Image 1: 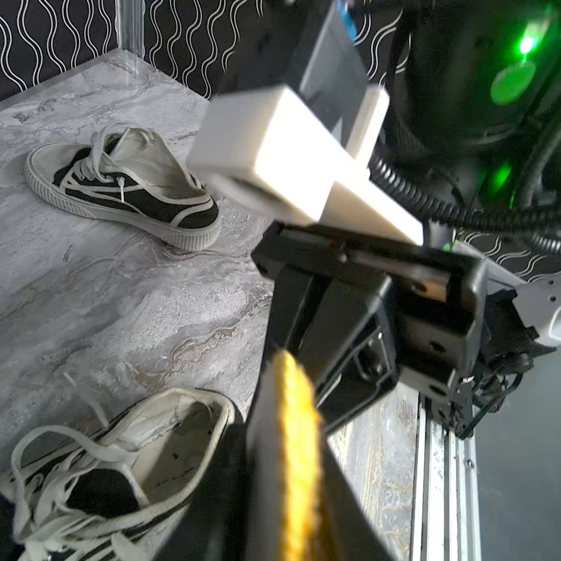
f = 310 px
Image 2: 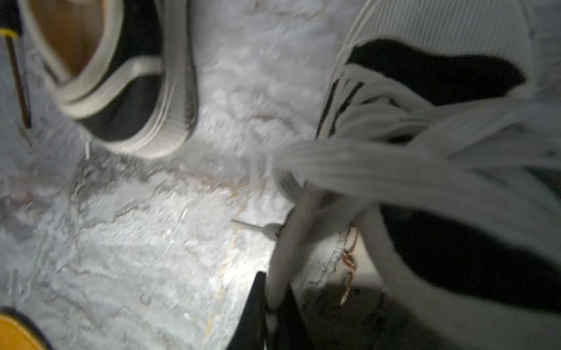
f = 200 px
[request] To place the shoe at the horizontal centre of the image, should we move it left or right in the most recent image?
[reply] right
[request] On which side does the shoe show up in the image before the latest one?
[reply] left
